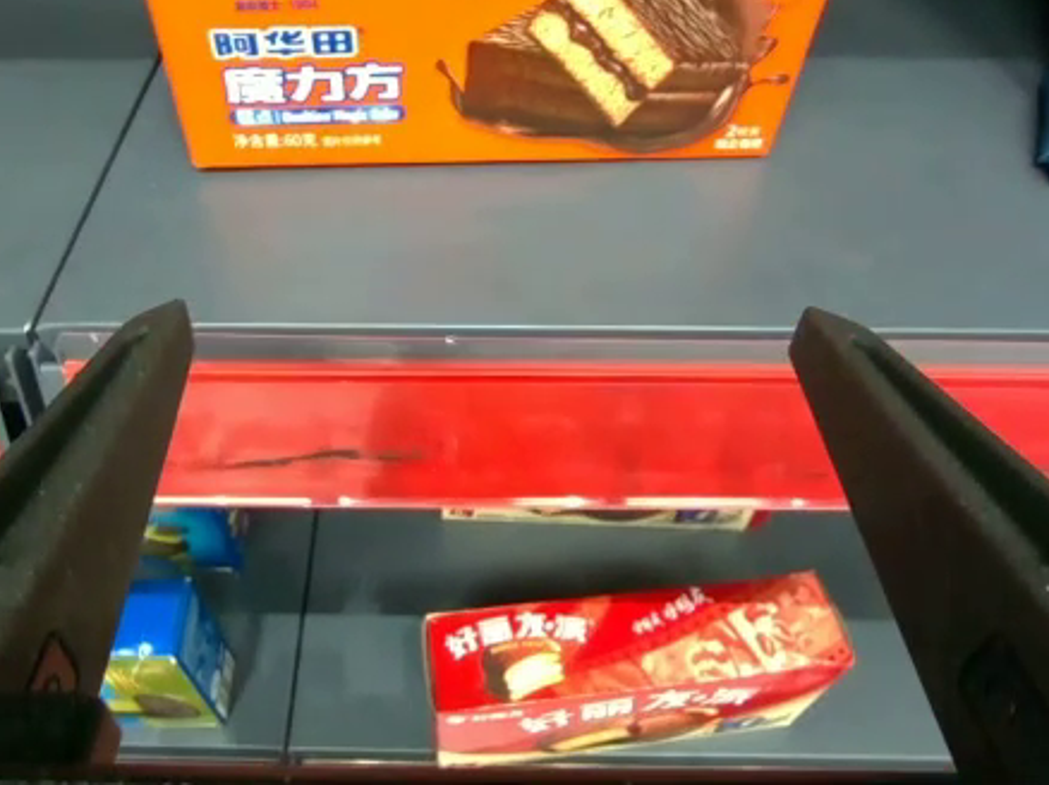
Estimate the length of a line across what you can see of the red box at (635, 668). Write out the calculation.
Actual size ≈ 23.8 cm
Edges: (433, 692), (849, 644)
Size in pixels = √((849 - 433)² + (692 - 644)²) = 419 px
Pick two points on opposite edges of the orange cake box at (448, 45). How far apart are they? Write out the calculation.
Actual size ≈ 17.3 cm
Edges: (161, 45), (808, 45)
Size in pixels = 808 - 161 = 647 px
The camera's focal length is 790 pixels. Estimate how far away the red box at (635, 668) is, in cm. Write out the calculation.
Distance from the camera = focal length × actual size / size in pixels = 790 × 23.8 / 419 = 44.9 cm
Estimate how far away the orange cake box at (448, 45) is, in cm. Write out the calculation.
Distance from the camera = focal length × actual size / size in pixels = 790 × 17.3 / 647 = 21.1 cm
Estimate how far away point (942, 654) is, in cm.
8.5
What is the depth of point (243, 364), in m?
0.195
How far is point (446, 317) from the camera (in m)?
0.198
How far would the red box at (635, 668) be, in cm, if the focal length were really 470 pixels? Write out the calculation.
Distance from the camera = focal length × actual size / size in pixels = 470 × 23.8 / 419 = 26.7 cm
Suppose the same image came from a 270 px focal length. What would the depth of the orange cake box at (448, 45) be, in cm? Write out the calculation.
Distance from the camera = focal length × actual size / size in pixels = 270 × 17.3 / 647 = 7.2 cm
